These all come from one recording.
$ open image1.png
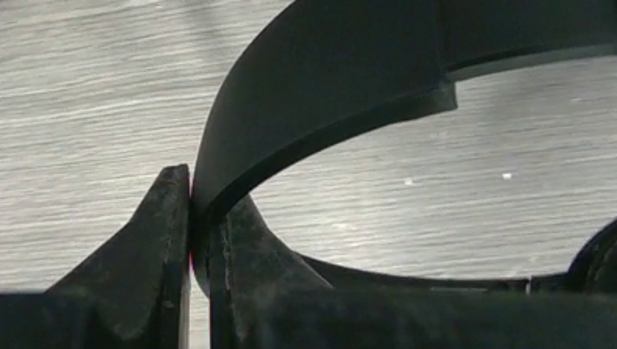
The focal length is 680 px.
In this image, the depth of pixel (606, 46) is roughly 0.07m.
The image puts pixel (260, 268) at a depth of 0.09m.
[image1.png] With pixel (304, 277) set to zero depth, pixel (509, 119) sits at 0.15m.
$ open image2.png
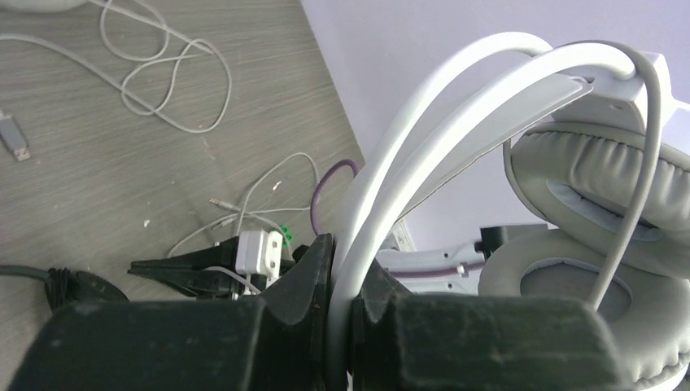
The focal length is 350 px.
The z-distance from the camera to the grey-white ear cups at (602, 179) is 0.16m.
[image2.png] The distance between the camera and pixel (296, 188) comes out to 0.68m.
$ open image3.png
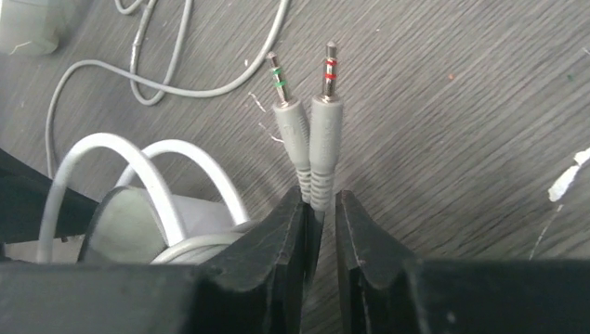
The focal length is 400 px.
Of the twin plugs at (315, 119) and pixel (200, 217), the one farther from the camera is pixel (200, 217).
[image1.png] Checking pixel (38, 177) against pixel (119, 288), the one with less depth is pixel (119, 288).
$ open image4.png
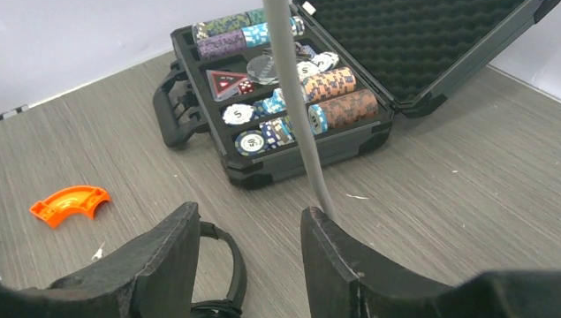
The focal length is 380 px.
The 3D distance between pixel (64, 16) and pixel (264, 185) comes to 0.45m.
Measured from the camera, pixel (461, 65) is 0.44m away.
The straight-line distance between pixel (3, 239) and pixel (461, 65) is 0.55m.
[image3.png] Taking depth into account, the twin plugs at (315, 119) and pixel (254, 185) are 0.11m apart.
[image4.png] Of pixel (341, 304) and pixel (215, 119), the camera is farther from pixel (215, 119).
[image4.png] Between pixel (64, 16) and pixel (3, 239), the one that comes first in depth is pixel (3, 239).
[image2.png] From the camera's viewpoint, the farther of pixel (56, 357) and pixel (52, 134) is pixel (52, 134).
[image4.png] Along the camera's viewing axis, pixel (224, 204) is 0.44m out.
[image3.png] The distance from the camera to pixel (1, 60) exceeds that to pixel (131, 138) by 0.19m.
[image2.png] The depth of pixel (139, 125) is 0.48m.
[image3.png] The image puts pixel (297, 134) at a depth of 0.12m.
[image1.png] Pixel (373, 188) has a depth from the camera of 0.26m.
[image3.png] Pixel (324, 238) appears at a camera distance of 0.18m.
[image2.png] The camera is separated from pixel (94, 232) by 0.42m.
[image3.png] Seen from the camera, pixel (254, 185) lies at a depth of 0.21m.
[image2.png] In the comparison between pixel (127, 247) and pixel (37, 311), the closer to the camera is pixel (37, 311).
